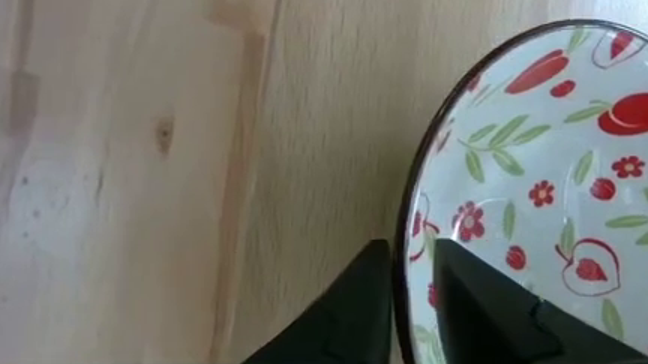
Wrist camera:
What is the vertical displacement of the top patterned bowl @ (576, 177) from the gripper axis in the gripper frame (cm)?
Looks like 0.9 cm up.
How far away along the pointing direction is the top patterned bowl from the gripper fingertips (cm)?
Around 3.8 cm to go.
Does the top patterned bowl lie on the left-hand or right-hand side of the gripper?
From what I can see, right.
